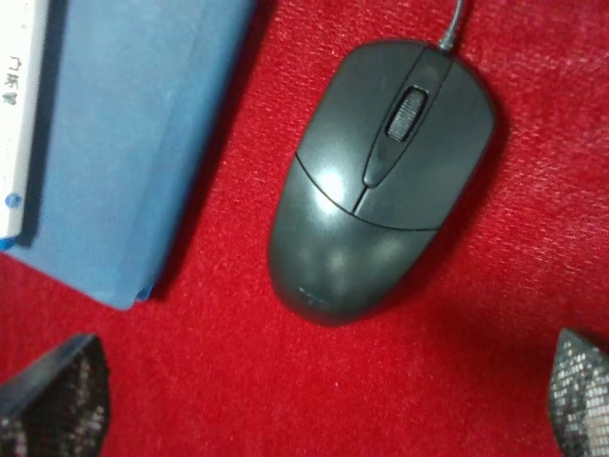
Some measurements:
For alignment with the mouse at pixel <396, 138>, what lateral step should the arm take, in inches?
1.2 in right

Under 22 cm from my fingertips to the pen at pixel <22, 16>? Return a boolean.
true

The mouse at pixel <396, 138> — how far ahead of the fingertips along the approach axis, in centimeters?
8.6 cm

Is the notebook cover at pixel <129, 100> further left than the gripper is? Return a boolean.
true

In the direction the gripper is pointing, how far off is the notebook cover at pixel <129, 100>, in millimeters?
122 mm

